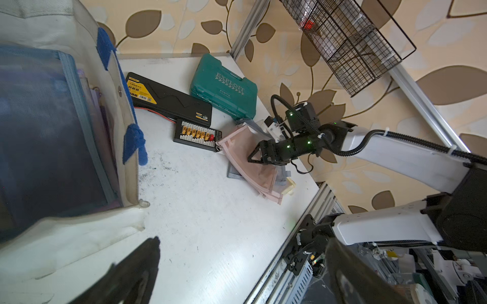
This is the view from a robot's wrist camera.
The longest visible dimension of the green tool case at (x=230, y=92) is 234 mm.
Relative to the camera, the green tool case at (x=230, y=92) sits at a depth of 601 mm.
